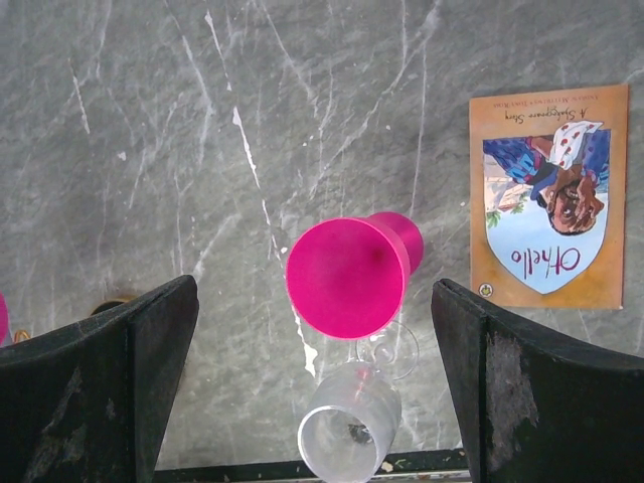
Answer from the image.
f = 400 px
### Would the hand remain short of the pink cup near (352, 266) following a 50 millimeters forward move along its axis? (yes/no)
Yes

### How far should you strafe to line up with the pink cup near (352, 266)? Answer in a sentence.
To line the gripper up with the pink cup near (352, 266), it needs to move 23 millimeters right.

